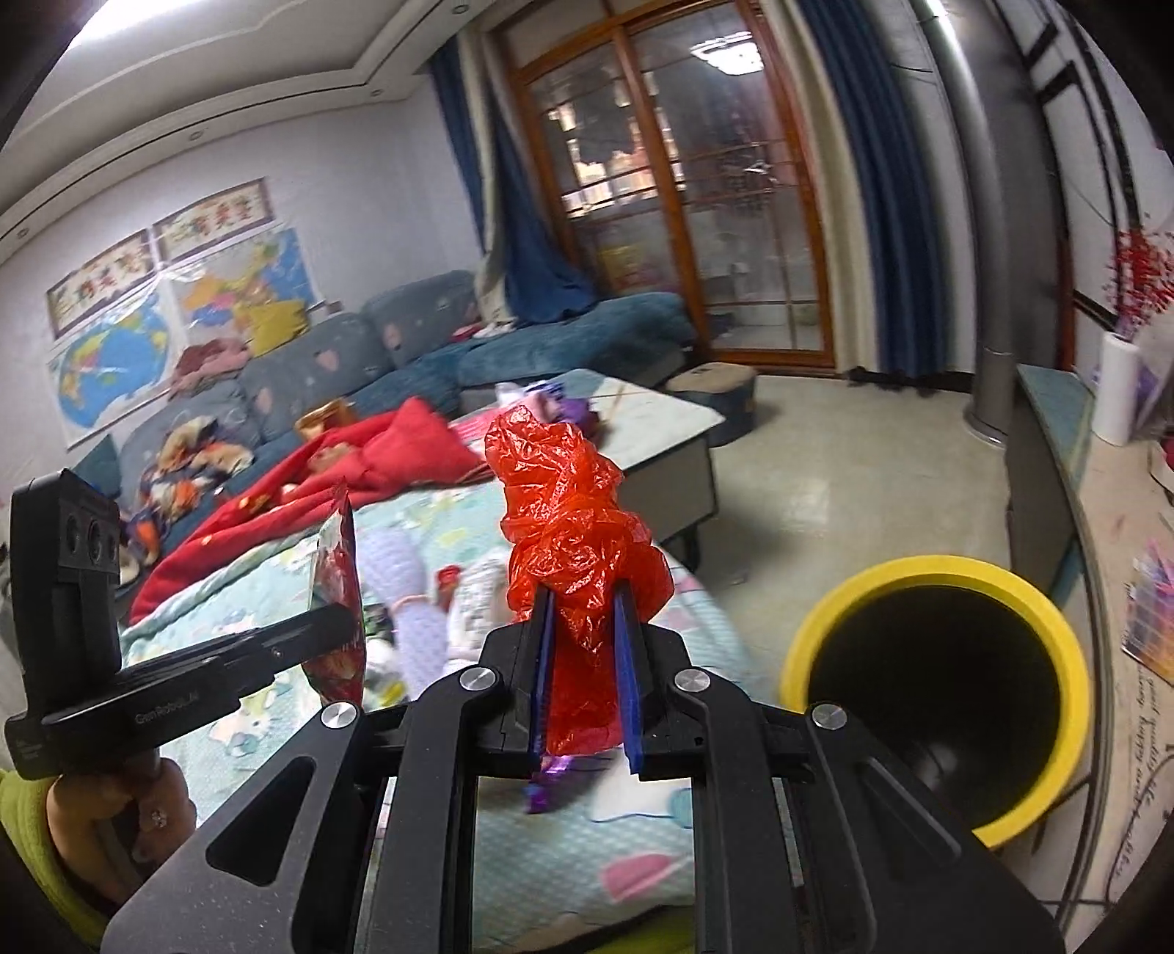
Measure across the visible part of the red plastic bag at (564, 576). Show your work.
Physical span ≈ 4.6 cm
Edge pixels: (507, 592), (659, 551)
Span in pixels = sqrt((659 - 507)^2 + (592 - 551)^2) = 157 px
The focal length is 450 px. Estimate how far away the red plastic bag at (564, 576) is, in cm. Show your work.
Distance = focal length * physical span / span in pixels = 450 * 4.6 / 157 = 13.2 cm
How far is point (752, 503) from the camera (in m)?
1.302
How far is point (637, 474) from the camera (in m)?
0.885
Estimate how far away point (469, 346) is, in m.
2.363
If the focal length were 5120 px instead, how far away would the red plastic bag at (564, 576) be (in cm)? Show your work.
Distance = focal length * physical span / span in pixels = 5120 * 4.6 / 157 = 150.0 cm
